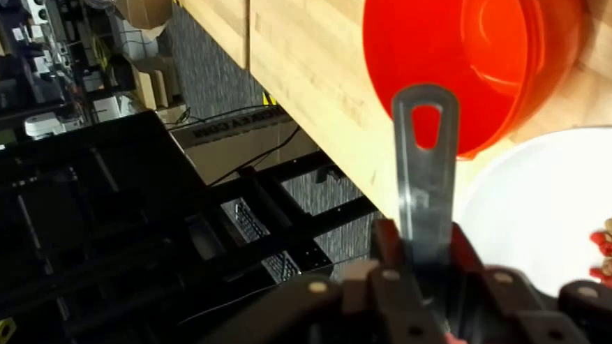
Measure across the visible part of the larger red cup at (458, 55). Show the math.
Physical span ~ 13.7 cm
Edge pixels: (365, 55), (577, 55)
Apparent span = 577 - 365 = 212 px
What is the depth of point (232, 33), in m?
0.718
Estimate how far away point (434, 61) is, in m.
0.376
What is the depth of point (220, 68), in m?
2.886
